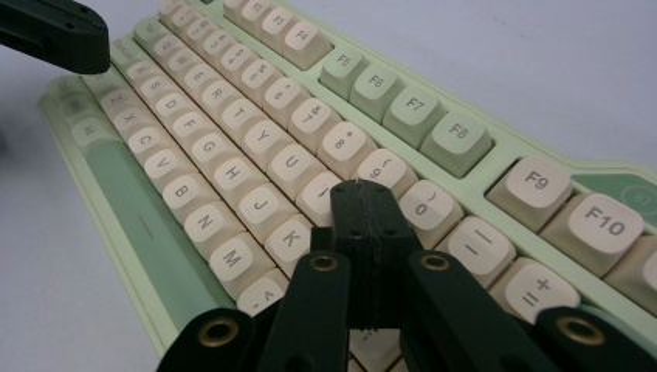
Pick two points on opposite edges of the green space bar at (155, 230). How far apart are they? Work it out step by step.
True size ~ 1.7 cm
Edge pixels: (134, 246), (173, 219)
Size in the image = sqrt((173 - 134)**2 + (246 - 219)**2) = 47 px
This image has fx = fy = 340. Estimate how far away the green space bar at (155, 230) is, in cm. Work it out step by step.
Depth = focal length * true size / size in the image = 340 * 1.7 / 47 = 12.3 cm
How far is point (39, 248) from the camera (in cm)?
16.6
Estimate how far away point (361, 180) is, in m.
0.115
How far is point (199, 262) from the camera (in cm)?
11.9
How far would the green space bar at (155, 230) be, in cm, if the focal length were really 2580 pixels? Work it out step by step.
Depth = focal length * true size / size in the image = 2580 * 1.7 / 47 = 93.3 cm
